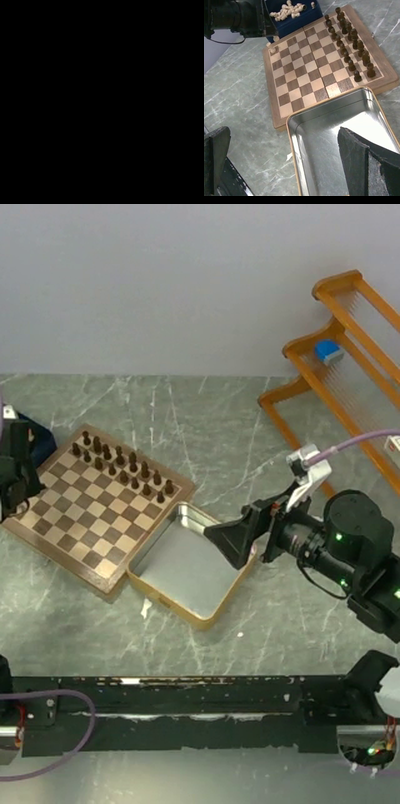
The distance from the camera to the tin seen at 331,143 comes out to 15.9 inches.
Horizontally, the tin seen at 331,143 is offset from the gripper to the right.
